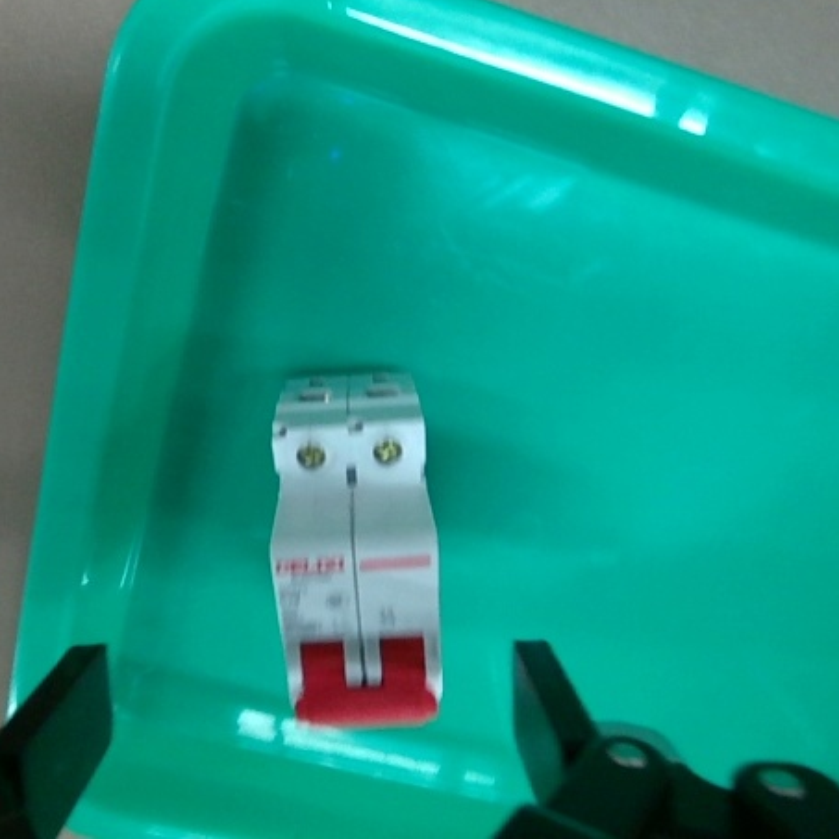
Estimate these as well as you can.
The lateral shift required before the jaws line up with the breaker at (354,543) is 1.0 cm to the right.
